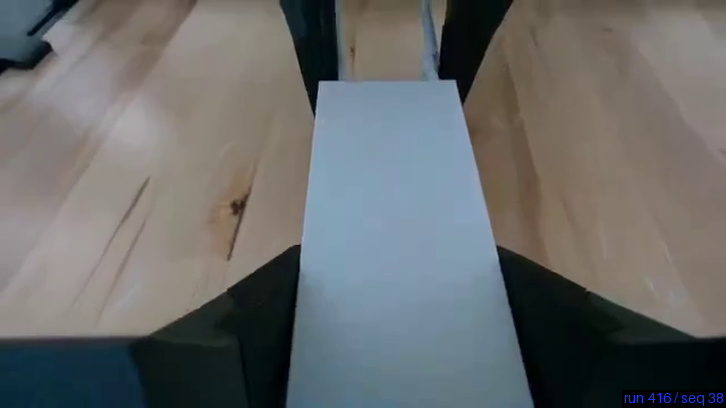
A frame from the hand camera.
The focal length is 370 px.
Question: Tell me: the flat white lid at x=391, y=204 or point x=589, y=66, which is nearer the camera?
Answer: flat white lid at x=391, y=204

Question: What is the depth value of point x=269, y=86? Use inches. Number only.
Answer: 8.5

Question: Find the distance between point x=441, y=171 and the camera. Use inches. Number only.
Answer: 4.1

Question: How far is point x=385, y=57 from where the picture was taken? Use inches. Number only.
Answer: 9.0

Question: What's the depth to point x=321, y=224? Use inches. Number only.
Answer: 3.8

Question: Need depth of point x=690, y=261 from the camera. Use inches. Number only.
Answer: 5.5

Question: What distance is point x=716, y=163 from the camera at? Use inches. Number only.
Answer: 6.6

